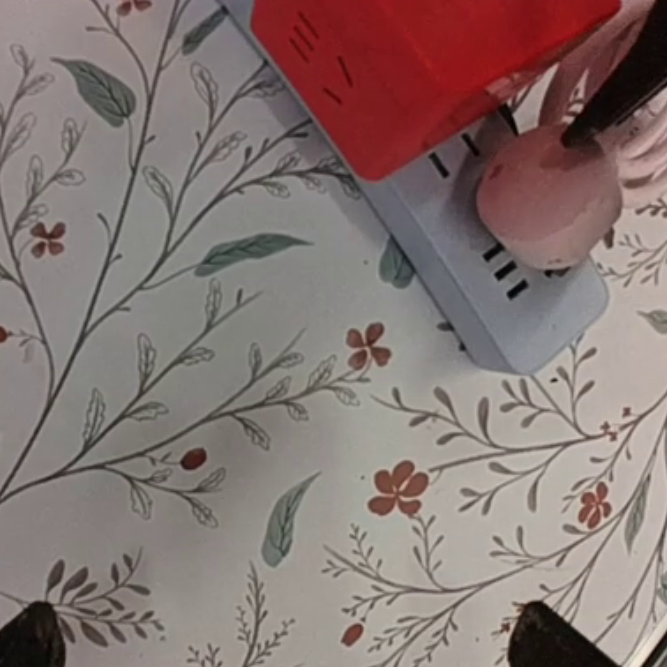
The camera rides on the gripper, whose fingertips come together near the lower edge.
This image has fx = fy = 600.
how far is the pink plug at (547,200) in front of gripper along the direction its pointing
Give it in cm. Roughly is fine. approx. 7cm
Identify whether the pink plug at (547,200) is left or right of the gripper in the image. right
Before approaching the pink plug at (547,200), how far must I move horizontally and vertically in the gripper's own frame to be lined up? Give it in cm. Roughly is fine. 6cm right, then 6cm up
